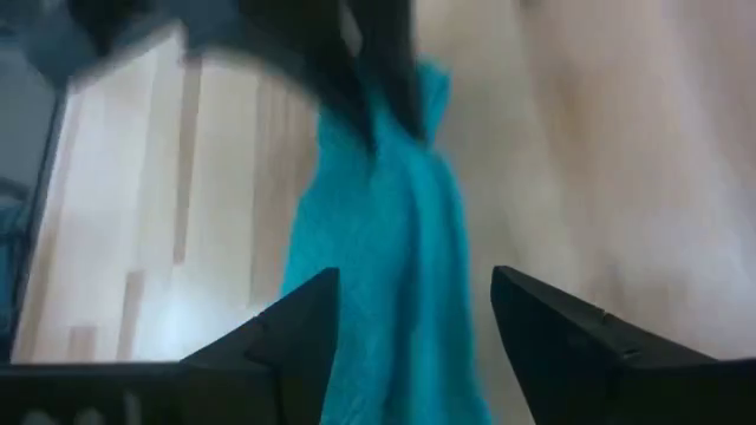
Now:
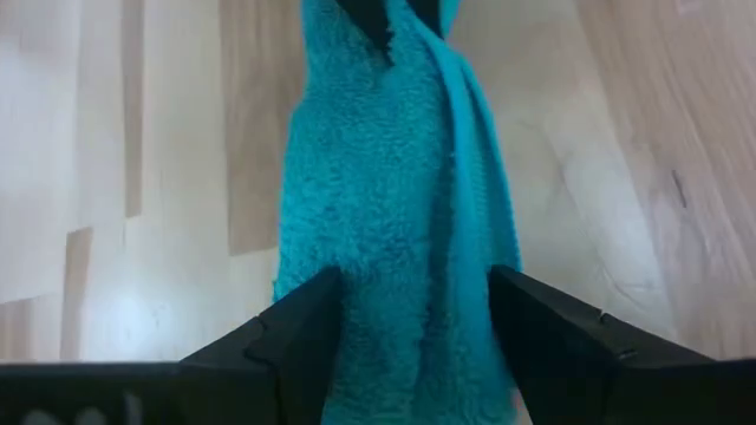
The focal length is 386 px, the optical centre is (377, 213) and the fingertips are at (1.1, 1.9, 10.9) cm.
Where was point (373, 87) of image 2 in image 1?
[362, 184]
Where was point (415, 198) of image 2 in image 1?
[386, 272]
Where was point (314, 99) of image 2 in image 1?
[316, 187]
